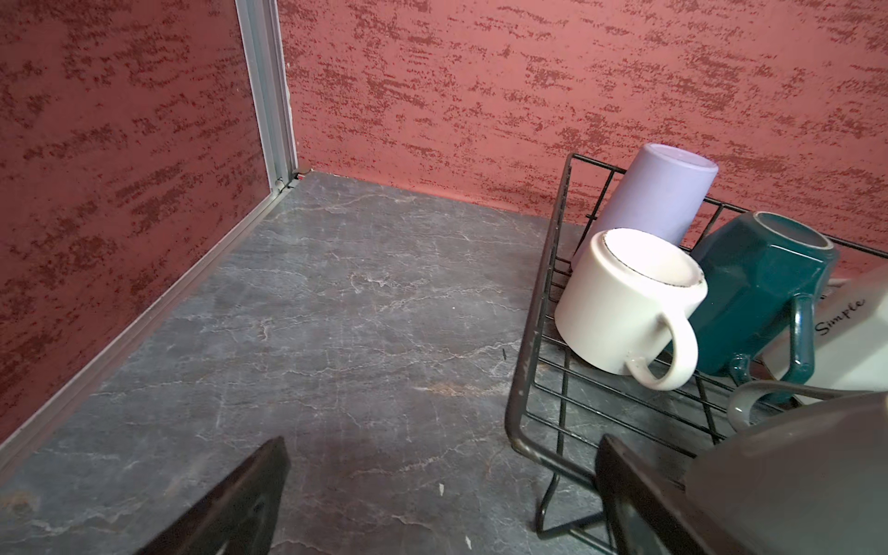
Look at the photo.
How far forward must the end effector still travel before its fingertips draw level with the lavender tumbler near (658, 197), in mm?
200 millimetres
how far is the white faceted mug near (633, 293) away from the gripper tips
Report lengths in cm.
18.0 centimetres
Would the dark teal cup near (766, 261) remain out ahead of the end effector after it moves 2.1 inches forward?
yes
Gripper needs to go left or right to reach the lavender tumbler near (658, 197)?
right
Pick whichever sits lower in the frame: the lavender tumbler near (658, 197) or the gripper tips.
the gripper tips
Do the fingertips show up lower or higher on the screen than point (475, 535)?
higher
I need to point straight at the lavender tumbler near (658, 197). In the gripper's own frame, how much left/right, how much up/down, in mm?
right 188 millimetres and up 25 millimetres
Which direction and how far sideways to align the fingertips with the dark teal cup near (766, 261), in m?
right 0.229 metres
